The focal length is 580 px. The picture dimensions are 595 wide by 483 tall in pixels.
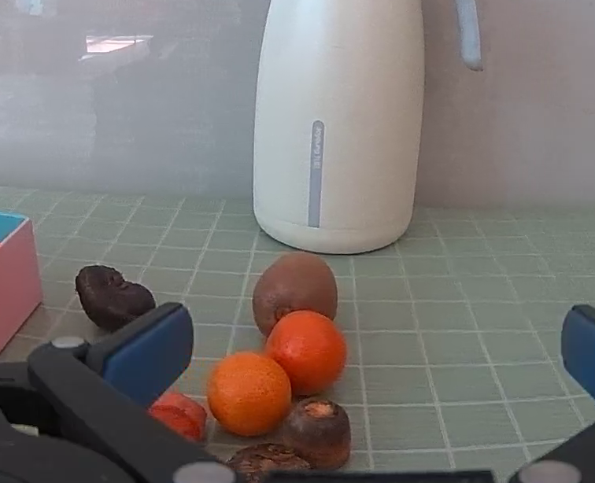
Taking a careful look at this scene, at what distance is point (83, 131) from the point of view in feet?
1.76

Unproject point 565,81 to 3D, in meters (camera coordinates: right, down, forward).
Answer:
(0.245, -0.145, 0.484)

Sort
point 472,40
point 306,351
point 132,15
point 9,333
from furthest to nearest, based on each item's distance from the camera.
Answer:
point 132,15 → point 472,40 → point 9,333 → point 306,351

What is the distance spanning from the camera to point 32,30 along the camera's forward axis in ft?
1.65

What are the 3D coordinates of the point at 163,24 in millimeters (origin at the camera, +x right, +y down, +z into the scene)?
(-125, -190, 494)

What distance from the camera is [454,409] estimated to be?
27.9 cm

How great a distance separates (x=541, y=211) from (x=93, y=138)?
0.43 m

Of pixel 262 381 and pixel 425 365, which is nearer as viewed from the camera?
pixel 262 381

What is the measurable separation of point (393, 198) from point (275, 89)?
0.384 ft

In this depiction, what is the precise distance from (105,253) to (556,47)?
42.2cm

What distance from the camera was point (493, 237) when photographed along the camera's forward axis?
46.0 centimetres

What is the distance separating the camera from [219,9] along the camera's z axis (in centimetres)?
48.6

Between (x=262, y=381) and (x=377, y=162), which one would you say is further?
(x=377, y=162)

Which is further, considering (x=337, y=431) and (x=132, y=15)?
(x=132, y=15)

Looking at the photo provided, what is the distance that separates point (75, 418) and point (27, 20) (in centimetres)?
53.7

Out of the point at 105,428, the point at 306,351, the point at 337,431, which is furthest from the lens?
the point at 306,351

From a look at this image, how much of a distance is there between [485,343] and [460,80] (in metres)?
0.26

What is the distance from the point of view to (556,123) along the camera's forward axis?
0.50 meters

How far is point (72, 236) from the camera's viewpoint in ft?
1.45

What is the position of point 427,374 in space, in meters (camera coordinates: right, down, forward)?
(0.068, 0.073, 0.304)

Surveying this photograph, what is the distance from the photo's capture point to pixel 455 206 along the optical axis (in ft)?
1.71

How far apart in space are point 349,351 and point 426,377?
0.05m

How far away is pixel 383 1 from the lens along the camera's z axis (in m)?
0.37
